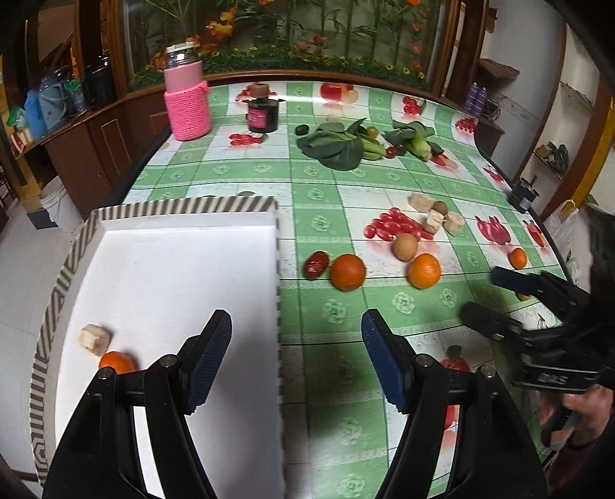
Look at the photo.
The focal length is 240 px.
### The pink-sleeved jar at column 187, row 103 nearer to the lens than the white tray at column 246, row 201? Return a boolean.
false

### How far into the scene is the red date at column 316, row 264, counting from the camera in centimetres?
about 20.3 cm

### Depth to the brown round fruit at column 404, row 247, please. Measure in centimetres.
about 21.6 cm

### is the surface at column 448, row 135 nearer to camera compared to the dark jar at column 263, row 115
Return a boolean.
false

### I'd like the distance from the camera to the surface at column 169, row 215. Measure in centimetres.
about 22.3 cm

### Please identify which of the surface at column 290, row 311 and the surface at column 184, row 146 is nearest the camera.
the surface at column 290, row 311

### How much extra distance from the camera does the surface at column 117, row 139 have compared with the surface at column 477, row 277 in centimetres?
about 71.1 cm

